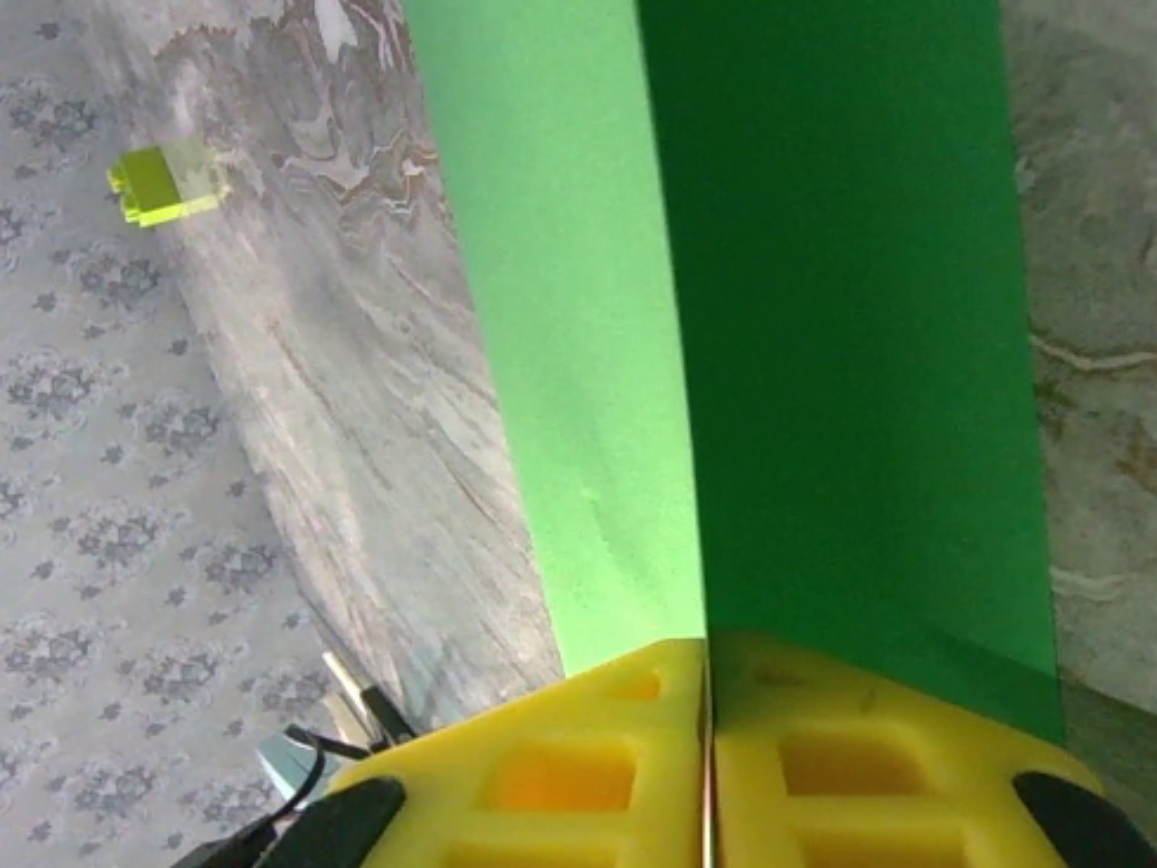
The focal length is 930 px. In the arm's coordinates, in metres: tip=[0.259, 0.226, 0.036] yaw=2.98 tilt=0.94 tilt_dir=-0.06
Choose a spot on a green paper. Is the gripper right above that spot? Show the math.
Green paper: at (767, 138)
Where the gripper would land: (782, 631)
Gap right in the picture ≈ -0.010 m
Gap up in the picture ≈ 0.051 m
Picture right, in the arm's axes = (cos(yaw), sin(yaw)) = (cos(2.98), sin(2.98)) = (-0.987, 0.161)
Picture up, in the arm's axes = (-sin(yaw), cos(yaw)) = (-0.161, -0.987)
Move = gap right × picture right + gap up × picture up = -0.010 × (-0.987, 0.161) + 0.051 × (-0.161, -0.987) = (0.002, -0.052) m
Goal = tip + move = (0.259, 0.226) + (0.002, -0.052) = (0.261, 0.174) m
Distance to move = √(0.002² + (-0.052)²) = 0.052 m
Lined up (within 0.02 m)? 0.052 ≥ 0.02, so no
